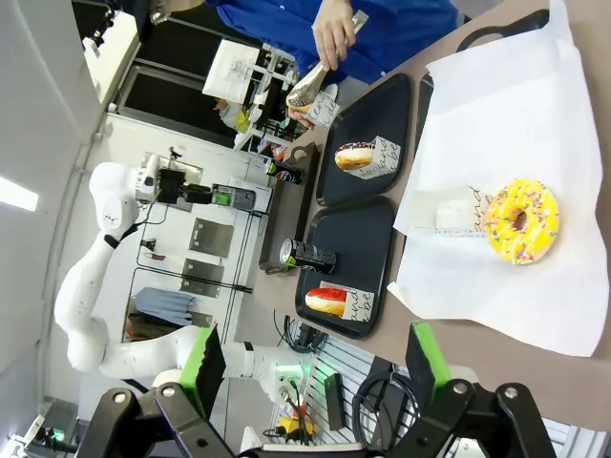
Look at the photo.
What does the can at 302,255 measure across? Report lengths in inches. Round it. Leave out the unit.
2

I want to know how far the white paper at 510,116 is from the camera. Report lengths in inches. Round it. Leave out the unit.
15

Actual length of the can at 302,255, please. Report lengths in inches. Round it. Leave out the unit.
5

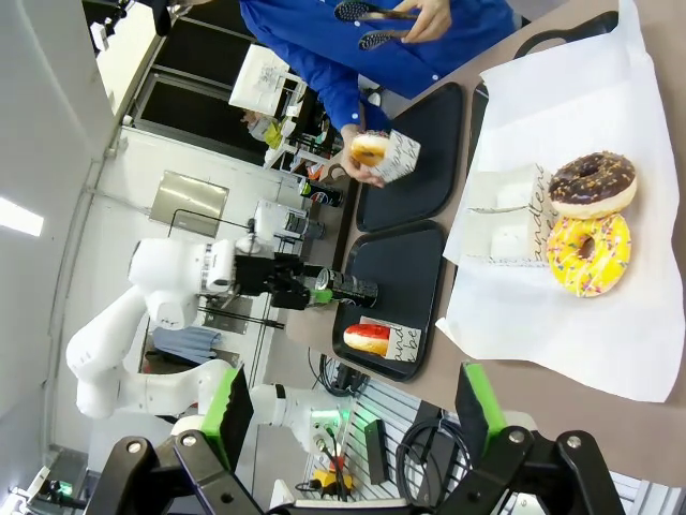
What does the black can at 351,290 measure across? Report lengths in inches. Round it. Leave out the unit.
2

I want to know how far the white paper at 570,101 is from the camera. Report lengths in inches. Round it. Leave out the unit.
15

